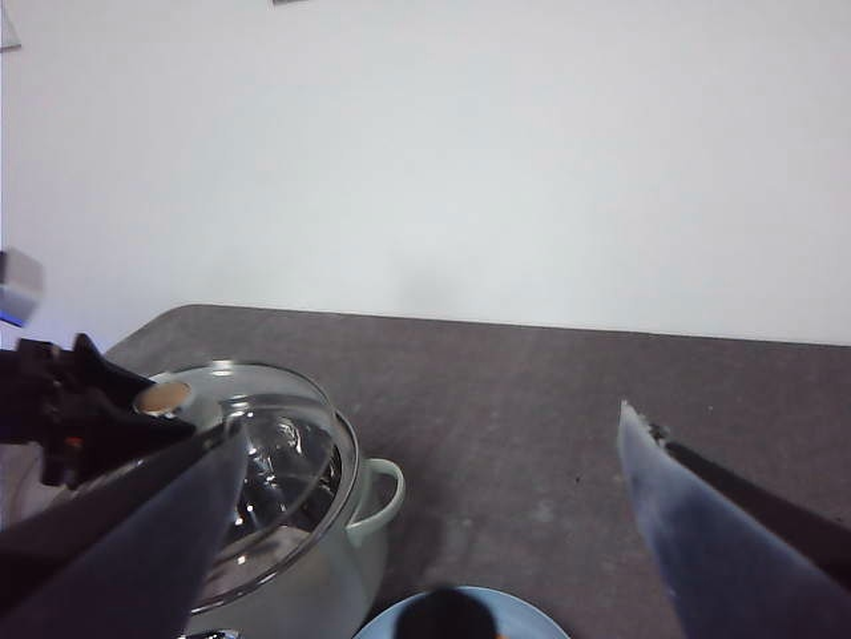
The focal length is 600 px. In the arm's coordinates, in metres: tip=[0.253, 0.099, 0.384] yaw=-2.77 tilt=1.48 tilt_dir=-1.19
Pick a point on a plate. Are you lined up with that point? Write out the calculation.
Plate: pixel (519, 619)
Spot straight below the gripper: below the picture
Error right in the picture: about 0.032 m
Error up in the picture: about 0.204 m
Picture right, in the arm's axes = (cos(yaw), sin(yaw)) = (cos(-2.77), sin(-2.77)) = (-0.932, -0.363)
Picture up, in the arm's axes = (-sin(yaw), cos(yaw)) = (0.363, -0.932)
Move = error right * picture right + error up * picture up = 0.032 * (-0.932, -0.363) + 0.204 * (0.363, -0.932) = (0.044, -0.202) m
New position = tip + move = (0.253, 0.099) + (0.044, -0.202) = (0.297, -0.103) m
Length of the move = sqrt(0.044^2 + (-0.202)^2) = 0.207 m
Lined up (within 0.02 m)? 0.207 >= 0.02, so no
